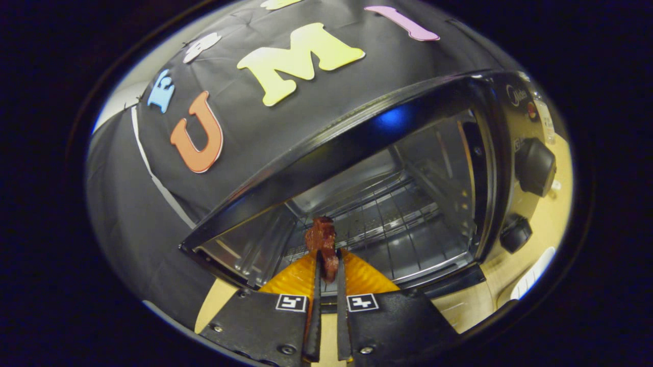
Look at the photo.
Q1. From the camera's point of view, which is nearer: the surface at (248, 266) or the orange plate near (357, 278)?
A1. The orange plate near (357, 278).

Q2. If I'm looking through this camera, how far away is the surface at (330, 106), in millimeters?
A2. 393 mm.

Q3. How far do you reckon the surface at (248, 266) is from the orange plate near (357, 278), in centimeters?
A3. 15.7 cm.

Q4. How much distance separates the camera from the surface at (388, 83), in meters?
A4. 0.348 m.

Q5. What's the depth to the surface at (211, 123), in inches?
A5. 16.4 in.

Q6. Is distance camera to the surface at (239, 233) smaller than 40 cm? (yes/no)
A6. Yes.

